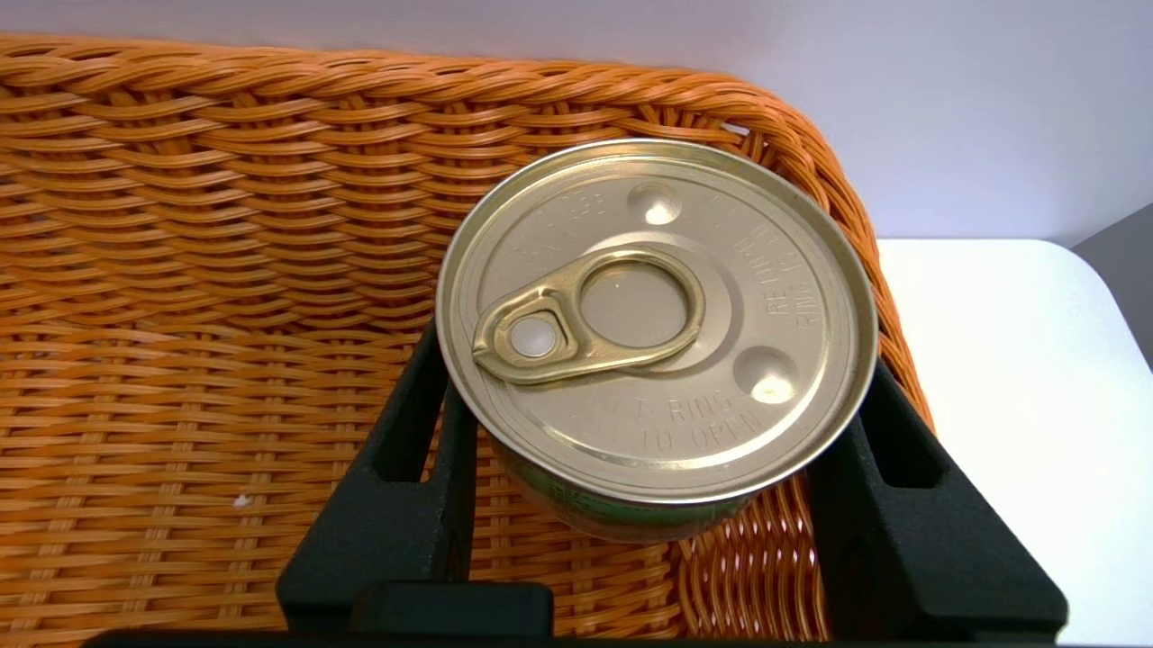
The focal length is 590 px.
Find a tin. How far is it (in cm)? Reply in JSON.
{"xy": [630, 315], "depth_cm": 9.7}
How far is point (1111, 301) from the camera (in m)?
0.26
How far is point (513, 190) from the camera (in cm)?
10.9
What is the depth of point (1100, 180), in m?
0.24
